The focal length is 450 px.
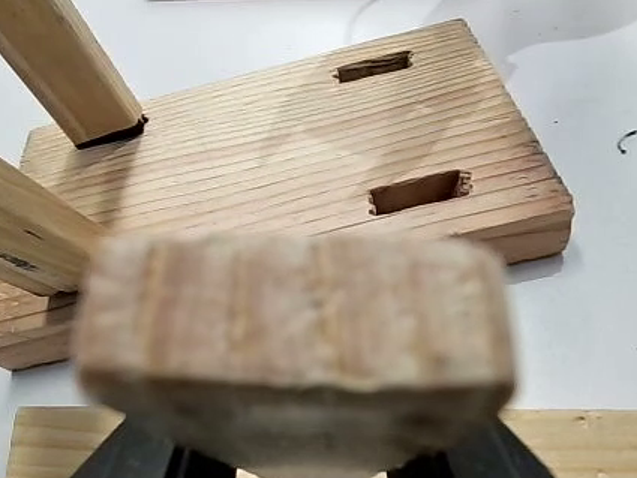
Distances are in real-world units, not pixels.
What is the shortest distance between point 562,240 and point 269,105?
13.6 cm

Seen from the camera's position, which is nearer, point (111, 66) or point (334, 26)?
point (111, 66)

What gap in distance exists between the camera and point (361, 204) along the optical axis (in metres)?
0.176

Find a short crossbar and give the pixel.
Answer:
(299, 354)

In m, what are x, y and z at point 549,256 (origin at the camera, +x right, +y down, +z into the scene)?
(0.086, 0.008, 0.176)

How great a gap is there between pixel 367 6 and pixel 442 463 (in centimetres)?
29.4

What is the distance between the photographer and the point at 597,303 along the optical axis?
0.529 feet

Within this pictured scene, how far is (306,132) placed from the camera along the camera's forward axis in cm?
20.6

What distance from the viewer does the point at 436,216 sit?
0.553 ft

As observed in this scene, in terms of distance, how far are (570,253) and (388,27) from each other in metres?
0.174

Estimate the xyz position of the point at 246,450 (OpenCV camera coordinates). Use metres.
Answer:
(-0.010, 0.028, 0.056)

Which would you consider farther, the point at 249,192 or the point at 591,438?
the point at 249,192

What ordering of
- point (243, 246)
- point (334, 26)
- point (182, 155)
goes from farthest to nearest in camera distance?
point (334, 26)
point (182, 155)
point (243, 246)

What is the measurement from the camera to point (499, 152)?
0.184 metres

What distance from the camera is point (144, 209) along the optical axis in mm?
191

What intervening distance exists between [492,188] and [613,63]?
0.393 feet

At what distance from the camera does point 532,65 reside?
247 mm

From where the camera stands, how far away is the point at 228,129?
0.215 metres
